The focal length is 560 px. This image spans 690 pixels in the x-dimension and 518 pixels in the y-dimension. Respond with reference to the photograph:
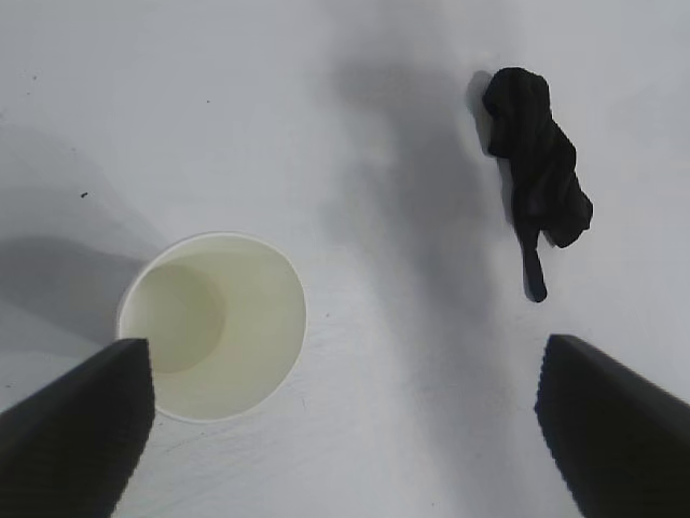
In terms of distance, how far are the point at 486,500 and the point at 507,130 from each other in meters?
0.24

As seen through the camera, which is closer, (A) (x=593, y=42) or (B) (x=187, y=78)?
(B) (x=187, y=78)

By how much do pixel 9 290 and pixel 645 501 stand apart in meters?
0.23

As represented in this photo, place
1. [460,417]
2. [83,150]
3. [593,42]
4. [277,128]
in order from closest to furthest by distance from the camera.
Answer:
[83,150]
[277,128]
[460,417]
[593,42]

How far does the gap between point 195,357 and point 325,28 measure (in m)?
0.20

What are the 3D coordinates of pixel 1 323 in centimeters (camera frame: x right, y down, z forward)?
(-14.1, 3.2, 22.7)

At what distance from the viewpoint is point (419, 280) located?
34.0 cm

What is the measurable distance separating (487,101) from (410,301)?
0.15 m

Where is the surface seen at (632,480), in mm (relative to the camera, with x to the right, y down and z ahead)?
(45, 38, 90)

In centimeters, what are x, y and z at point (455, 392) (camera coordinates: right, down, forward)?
(6.4, 9.1, 34.6)

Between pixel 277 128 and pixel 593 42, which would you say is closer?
pixel 277 128

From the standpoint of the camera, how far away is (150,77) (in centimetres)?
26.7

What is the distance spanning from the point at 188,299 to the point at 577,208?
258 mm

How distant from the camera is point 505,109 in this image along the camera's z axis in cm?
36.6

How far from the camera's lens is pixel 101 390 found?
100 millimetres

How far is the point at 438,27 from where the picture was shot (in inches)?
14.29

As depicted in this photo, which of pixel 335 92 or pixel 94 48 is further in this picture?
pixel 335 92

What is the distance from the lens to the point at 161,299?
259 mm

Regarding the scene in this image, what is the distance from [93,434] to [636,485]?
90mm

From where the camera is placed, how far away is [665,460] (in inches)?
3.19

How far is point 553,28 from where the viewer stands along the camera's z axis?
1.362 feet

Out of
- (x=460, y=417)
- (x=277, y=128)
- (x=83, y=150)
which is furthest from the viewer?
(x=460, y=417)

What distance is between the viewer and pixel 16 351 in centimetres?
22.9
